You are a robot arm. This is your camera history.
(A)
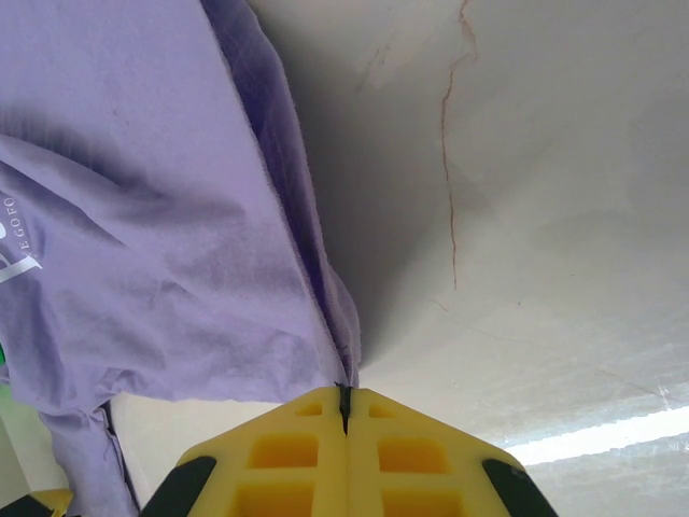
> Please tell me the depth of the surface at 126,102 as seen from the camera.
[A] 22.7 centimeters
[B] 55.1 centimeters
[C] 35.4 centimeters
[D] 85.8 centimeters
A
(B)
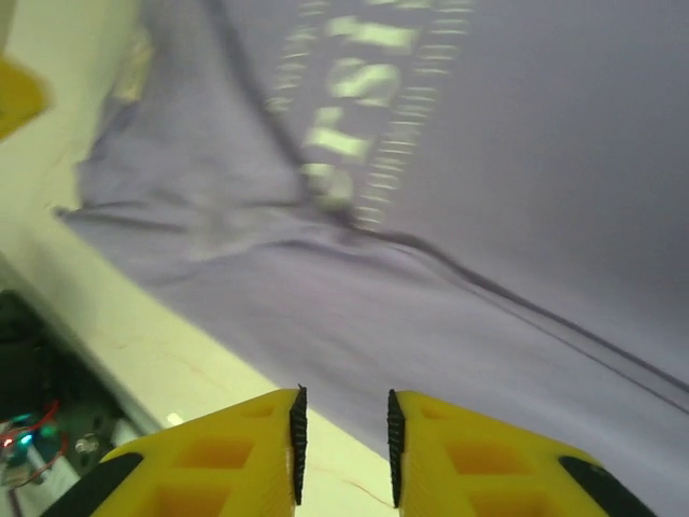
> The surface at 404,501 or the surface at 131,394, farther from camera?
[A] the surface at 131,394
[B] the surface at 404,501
A
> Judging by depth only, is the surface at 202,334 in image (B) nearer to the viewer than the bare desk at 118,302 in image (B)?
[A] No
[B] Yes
B
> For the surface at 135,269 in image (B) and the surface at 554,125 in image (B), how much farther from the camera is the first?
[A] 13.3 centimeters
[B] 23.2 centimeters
A
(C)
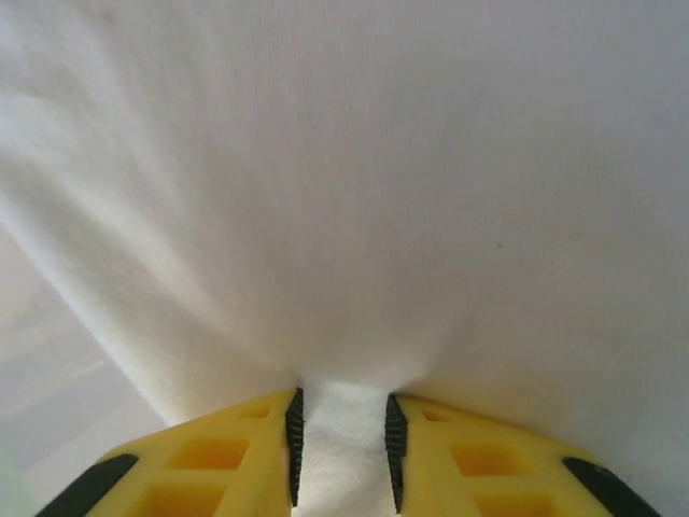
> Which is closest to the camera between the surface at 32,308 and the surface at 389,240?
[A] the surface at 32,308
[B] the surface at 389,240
B
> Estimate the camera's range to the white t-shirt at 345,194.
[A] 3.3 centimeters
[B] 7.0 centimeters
B
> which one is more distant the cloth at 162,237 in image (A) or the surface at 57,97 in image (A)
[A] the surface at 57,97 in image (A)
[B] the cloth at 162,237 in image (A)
A
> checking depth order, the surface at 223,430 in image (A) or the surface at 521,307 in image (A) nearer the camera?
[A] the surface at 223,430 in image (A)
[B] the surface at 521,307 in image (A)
B
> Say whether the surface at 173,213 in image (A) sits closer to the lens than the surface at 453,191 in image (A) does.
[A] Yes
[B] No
B
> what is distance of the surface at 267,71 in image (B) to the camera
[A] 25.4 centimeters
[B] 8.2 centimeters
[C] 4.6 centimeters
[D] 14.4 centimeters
A
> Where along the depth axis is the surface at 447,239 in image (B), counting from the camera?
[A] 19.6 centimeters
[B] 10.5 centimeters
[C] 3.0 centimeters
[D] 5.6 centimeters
A
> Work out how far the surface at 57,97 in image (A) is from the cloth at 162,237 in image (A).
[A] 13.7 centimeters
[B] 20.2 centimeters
A
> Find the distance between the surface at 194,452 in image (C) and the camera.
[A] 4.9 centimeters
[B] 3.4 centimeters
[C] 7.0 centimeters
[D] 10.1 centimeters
C
